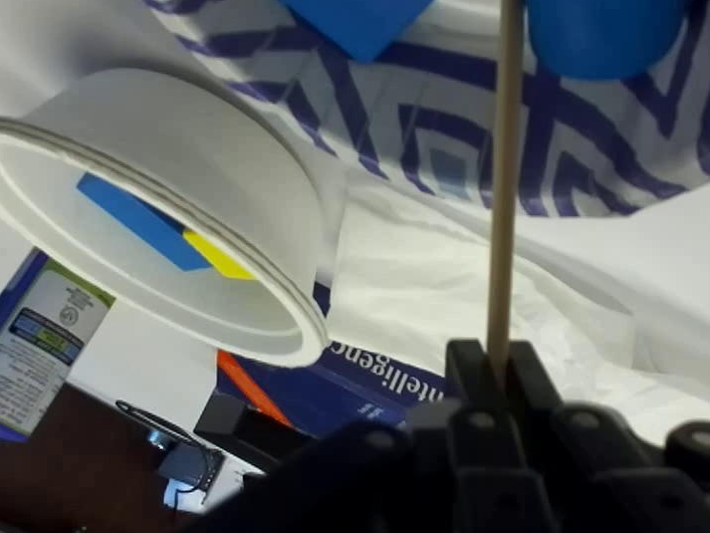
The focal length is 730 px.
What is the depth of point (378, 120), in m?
0.201
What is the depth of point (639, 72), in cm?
15.3
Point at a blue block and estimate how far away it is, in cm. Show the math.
Location: (183, 255)
Edges: (86, 174), (207, 267)
Apparent span = sqrt((207 - 86)**2 + (267 - 174)**2) = 153 px
Real span ~ 6.2 cm
Distance = focal length * real span / apparent span = 730 * 6.2 / 153 = 29.6 cm
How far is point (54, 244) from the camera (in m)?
0.332
